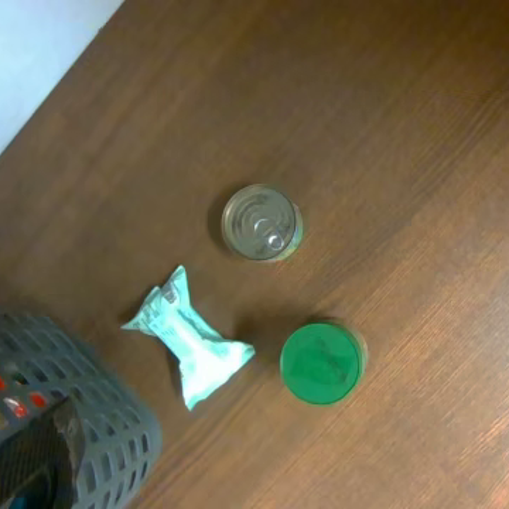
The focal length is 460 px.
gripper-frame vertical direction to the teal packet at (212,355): Down.
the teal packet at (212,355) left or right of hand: Left.
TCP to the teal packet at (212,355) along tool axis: 0.28 m.
